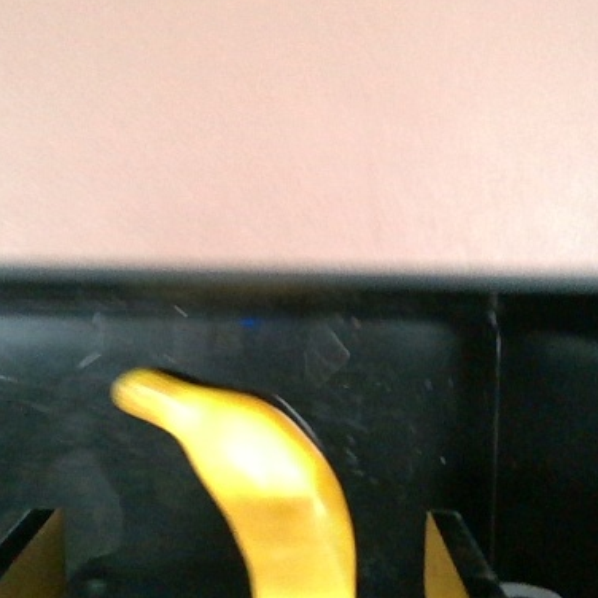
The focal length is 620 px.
Report the distance the banana seen at <269, 522> lies ahead of the fingertips along the gripper's heading. Tell me briefly. Answer: Roughly 3.0 centimetres ahead of the tips.
What's the left-right separation from the fingertips to the banana seen at <269, 522>? Answer in a sentence. Answer: My estimate is 0.6 centimetres to the right.
